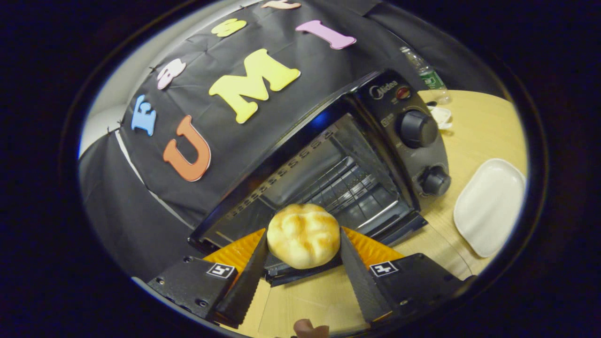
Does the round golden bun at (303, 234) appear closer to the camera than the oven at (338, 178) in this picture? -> yes
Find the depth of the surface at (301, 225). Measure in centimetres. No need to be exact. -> 12 cm
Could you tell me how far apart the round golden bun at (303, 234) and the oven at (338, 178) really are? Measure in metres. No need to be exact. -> 0.21 m
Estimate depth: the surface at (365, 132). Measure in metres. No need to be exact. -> 0.11 m
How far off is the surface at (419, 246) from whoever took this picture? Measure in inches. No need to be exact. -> 5 in
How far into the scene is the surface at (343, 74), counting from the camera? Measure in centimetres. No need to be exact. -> 49 cm
